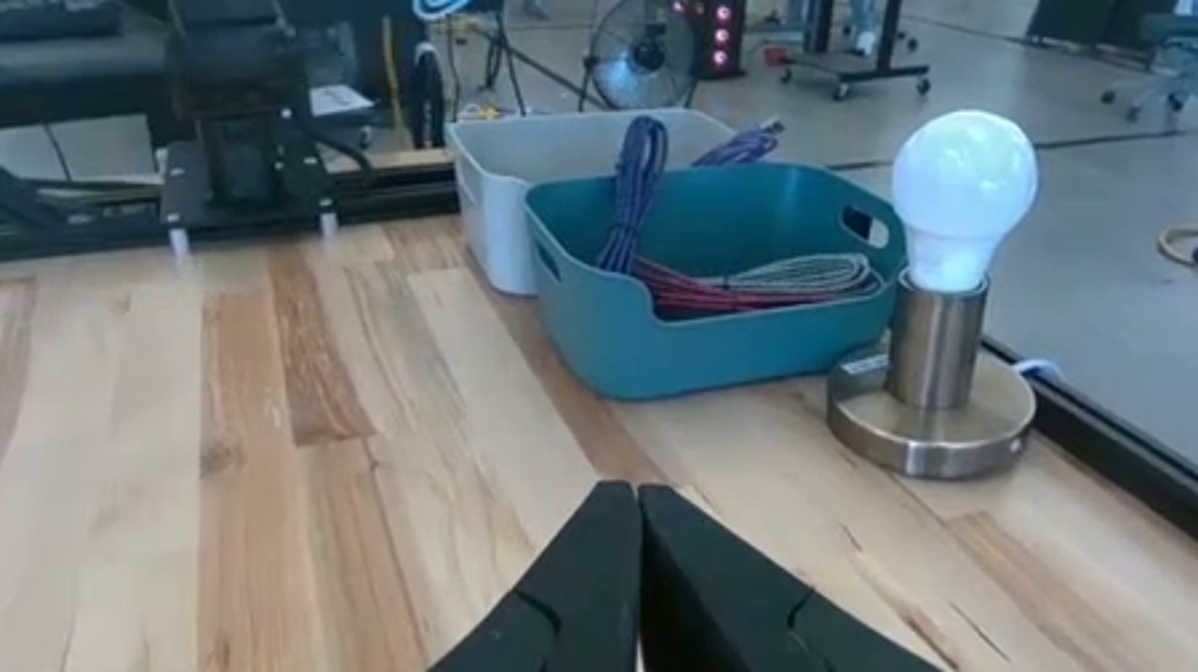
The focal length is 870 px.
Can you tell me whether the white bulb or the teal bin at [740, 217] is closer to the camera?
The white bulb.
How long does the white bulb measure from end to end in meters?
0.076 m.
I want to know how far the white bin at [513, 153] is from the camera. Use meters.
0.639 m.
